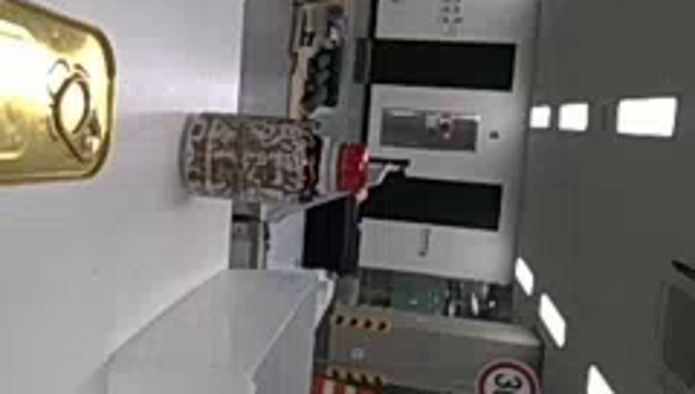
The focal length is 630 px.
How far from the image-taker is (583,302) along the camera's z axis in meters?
6.756

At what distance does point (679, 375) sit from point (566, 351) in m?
2.856

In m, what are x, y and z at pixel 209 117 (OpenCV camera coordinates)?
(-0.104, -0.060, 0.459)

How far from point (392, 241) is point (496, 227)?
5.195ft

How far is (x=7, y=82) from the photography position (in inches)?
6.53

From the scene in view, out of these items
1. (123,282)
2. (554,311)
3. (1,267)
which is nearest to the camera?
(1,267)

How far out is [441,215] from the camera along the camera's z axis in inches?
392.60

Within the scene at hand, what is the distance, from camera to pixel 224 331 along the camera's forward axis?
0.419m

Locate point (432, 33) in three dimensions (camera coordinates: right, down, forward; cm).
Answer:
(126.4, -249.7, 963.3)

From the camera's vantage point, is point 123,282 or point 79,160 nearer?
point 79,160

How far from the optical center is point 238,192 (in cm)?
45.6

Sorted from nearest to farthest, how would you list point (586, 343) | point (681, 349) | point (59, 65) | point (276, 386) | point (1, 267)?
point (59, 65)
point (1, 267)
point (276, 386)
point (681, 349)
point (586, 343)

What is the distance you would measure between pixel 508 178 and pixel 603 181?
10.967 feet

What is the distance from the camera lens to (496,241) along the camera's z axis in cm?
987.6

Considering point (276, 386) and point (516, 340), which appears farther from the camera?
point (516, 340)

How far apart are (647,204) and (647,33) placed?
4.831 ft

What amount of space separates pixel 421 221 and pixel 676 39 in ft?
18.059

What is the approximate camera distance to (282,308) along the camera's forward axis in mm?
481

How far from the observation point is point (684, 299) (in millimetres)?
4365

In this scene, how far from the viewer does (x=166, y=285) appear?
17.83 inches

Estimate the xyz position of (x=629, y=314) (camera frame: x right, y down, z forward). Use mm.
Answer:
(2232, 932, 5390)

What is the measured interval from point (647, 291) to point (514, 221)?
475.8 centimetres

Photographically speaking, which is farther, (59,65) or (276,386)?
(276,386)
